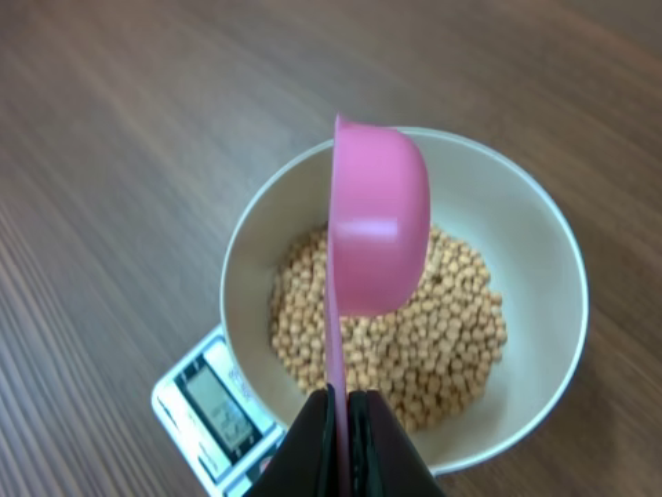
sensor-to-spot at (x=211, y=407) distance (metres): 0.275
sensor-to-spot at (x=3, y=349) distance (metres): 0.325
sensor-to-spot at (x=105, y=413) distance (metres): 0.296
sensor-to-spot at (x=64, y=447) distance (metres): 0.290
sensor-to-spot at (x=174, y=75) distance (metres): 0.427
